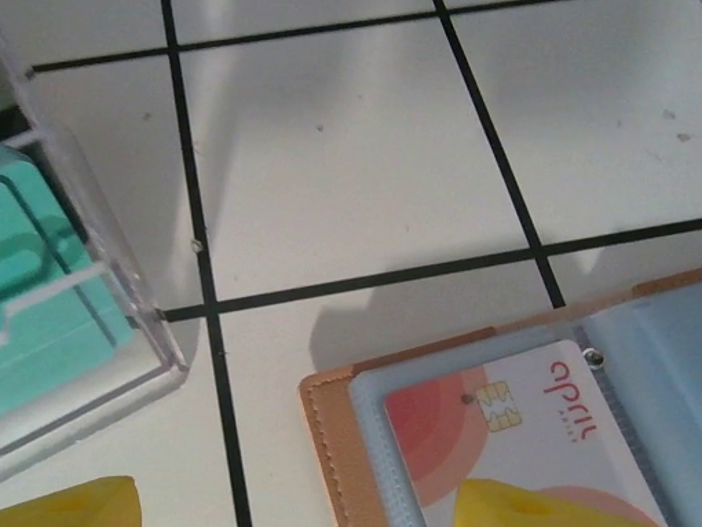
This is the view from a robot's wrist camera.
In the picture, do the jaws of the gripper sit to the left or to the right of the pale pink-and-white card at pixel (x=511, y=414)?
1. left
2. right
1
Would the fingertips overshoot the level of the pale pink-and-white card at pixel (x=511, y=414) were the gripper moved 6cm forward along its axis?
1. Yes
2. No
1
